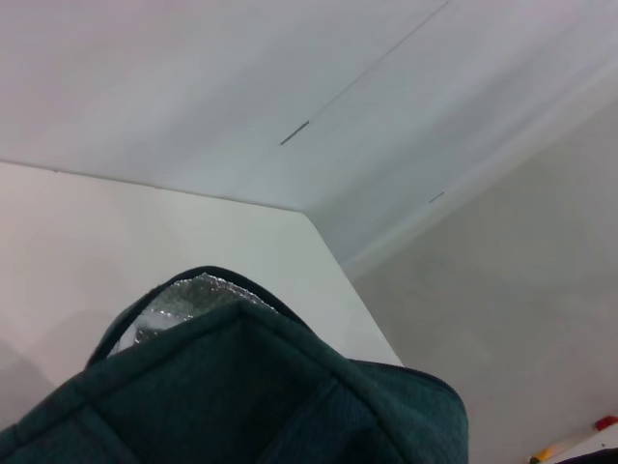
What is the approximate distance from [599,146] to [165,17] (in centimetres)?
142.6

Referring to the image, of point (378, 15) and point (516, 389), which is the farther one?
point (516, 389)

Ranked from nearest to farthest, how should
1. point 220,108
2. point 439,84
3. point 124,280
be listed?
point 124,280 → point 220,108 → point 439,84

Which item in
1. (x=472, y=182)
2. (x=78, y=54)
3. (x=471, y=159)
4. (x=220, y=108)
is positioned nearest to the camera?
(x=78, y=54)

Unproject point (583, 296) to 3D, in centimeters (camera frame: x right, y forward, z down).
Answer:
(73.9, 156.6, 16.1)

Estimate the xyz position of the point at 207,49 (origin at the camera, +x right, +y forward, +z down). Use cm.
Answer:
(-7.4, 45.7, -14.3)

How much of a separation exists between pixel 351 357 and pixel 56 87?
0.481m

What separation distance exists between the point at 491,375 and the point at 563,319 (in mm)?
245

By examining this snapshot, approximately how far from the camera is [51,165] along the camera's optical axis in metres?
0.476

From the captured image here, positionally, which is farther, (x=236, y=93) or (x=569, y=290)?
(x=569, y=290)

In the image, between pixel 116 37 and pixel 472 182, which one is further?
pixel 472 182

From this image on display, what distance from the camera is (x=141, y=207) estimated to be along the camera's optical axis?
555mm

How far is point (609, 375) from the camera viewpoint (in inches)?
61.41

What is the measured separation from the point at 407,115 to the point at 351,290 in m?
0.276

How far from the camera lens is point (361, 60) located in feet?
1.982

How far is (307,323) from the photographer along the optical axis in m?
0.697

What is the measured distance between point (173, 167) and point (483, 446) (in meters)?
1.397

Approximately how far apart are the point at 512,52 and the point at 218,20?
52.8cm

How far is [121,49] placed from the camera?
1.336 ft

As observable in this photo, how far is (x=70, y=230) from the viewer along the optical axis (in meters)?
0.454

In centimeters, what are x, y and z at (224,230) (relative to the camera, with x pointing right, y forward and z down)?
(-8.9, 66.9, -0.5)

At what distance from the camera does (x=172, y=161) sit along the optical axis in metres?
0.573

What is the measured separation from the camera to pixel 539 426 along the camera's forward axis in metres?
1.610
